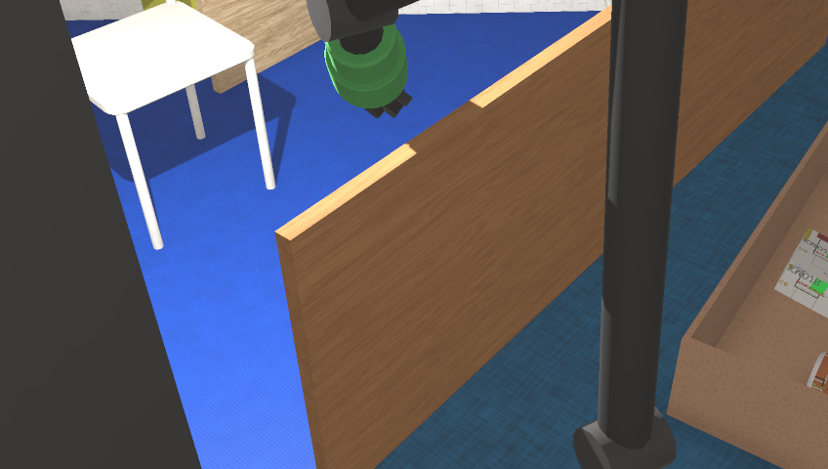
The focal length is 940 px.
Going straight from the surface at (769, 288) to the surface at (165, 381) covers 1073 millimetres.
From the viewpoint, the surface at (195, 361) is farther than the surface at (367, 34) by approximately 1386 millimetres.
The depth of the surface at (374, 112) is 1084 millimetres.
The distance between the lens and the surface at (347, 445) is 1031 millimetres.
